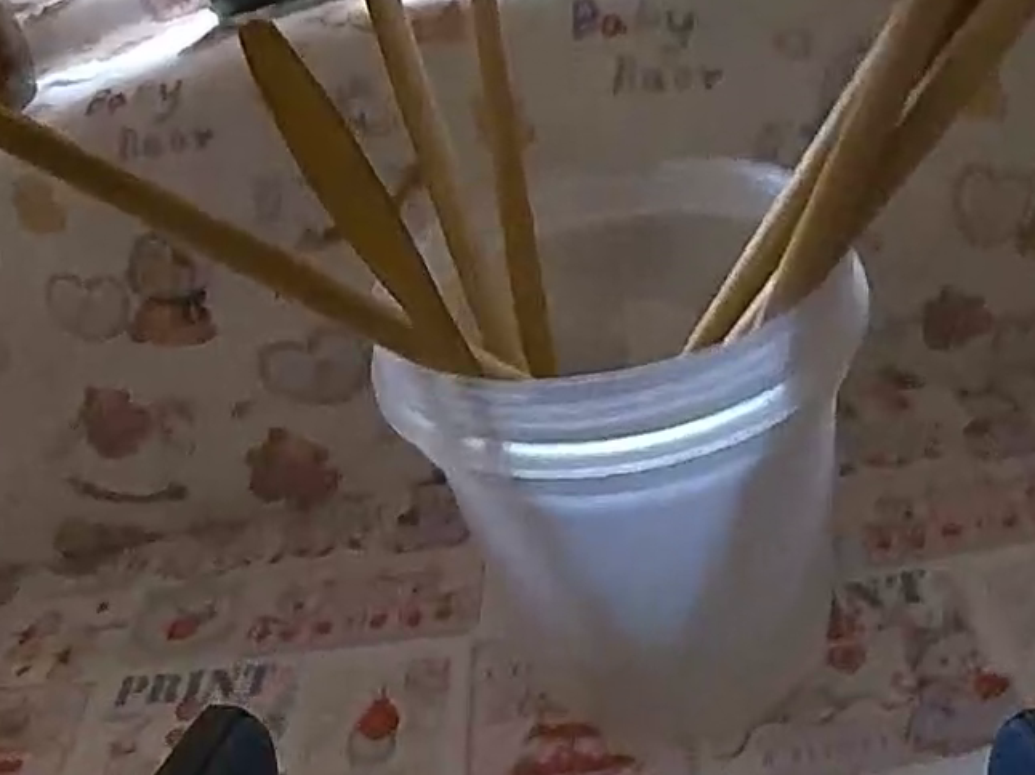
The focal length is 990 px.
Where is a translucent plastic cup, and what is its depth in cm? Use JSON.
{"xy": [648, 503], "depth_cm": 16.8}
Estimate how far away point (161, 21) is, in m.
0.30
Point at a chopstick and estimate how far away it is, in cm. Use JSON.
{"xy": [532, 281], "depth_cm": 21.9}
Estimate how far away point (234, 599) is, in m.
0.28
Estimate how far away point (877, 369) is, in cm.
30.3
